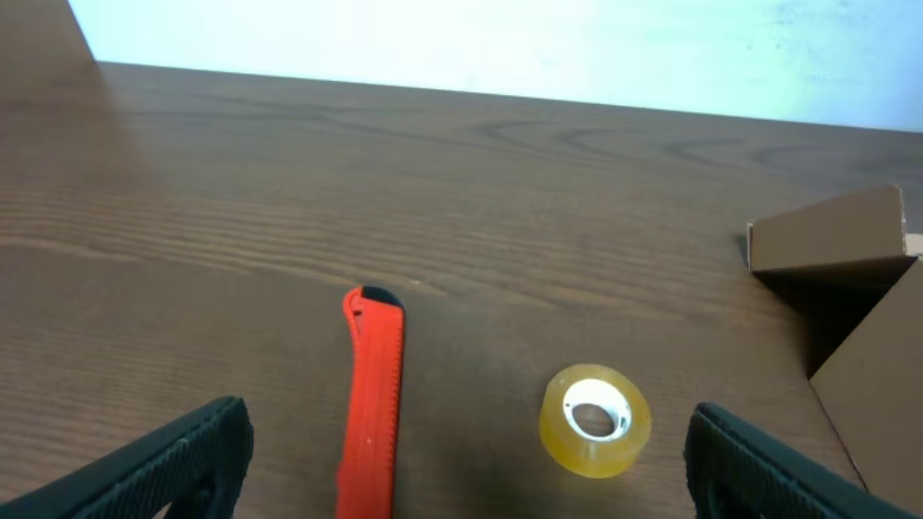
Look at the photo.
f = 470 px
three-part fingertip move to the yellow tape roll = 64 mm right, then 110 mm down, then 88 mm forward.
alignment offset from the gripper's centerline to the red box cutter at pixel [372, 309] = 55 mm left, then 79 mm down.
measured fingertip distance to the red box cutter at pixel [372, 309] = 196 mm.
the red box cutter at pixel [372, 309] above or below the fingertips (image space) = Above.
